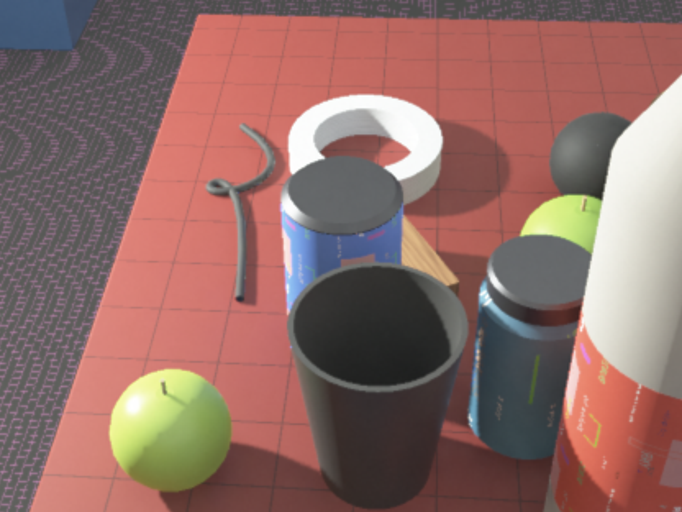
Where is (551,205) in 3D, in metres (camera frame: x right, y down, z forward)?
(0.129, -0.031, 0.656)

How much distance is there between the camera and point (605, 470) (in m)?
0.47

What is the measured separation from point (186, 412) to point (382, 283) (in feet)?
0.39

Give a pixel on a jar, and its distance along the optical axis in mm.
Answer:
(527,343), 523 mm

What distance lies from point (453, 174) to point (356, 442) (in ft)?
1.02

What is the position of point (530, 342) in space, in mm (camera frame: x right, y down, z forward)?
(92, 42, 521)

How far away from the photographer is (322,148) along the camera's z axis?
2.639 feet

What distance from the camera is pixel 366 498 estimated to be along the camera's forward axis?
55.6 cm

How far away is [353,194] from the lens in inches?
22.34

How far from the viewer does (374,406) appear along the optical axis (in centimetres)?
49.1

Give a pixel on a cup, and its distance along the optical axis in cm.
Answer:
(376,348), 57.6 cm

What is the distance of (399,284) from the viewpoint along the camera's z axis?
21.60 inches

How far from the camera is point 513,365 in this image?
1.758 ft

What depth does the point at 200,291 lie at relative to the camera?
2.264ft
